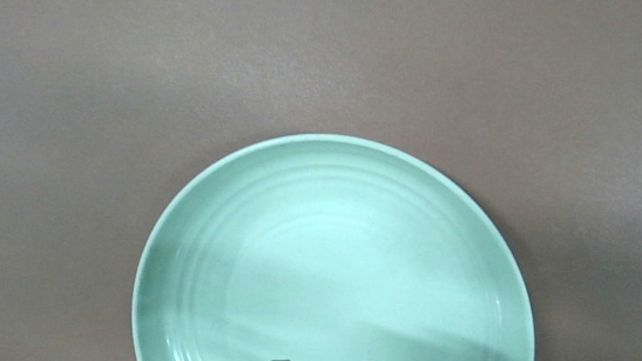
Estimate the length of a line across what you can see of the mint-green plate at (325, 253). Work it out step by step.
Actual size: about 19.0 cm
Edge pixels: (135, 282), (525, 289)
Size in the image = sqrt((525 - 135)^2 + (289 - 282)^2) = 390 px
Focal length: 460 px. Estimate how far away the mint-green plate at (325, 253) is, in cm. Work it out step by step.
Depth = focal length * actual size / size in the image = 460 * 19.0 / 390 = 22.4 cm
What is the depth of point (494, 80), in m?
0.216
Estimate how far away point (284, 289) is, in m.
0.244
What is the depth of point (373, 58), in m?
0.223
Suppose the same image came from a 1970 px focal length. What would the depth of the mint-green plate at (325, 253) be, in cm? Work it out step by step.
Depth = focal length * actual size / size in the image = 1970 * 19.0 / 390 = 96.0 cm
